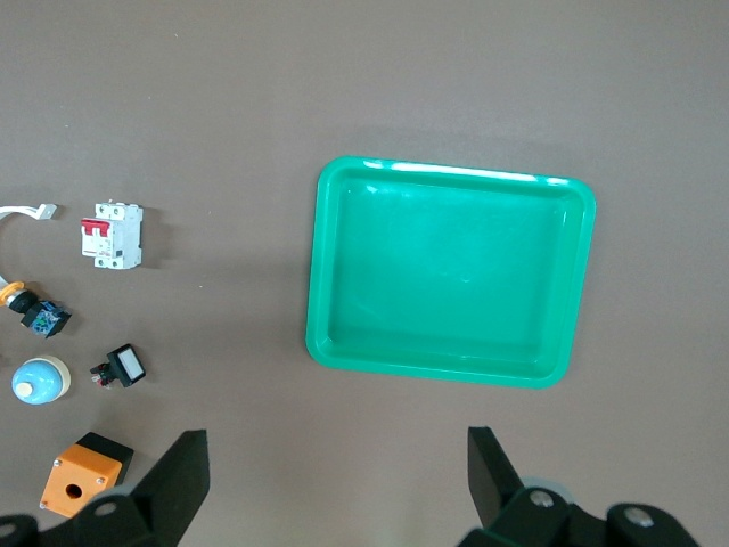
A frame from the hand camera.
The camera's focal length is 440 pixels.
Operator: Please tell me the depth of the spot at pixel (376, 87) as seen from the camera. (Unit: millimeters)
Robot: Roughly 530 mm
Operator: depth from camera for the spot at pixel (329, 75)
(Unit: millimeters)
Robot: Roughly 529 mm
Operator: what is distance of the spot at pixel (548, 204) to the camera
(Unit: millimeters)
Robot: Roughly 544 mm
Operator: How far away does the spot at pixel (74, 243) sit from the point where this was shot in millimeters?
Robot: Roughly 573 mm
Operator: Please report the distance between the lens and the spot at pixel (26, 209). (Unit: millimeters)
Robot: Roughly 549 mm
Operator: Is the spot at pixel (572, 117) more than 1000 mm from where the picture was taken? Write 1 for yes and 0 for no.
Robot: 0
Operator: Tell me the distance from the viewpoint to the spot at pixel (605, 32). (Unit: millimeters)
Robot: Roughly 511 mm
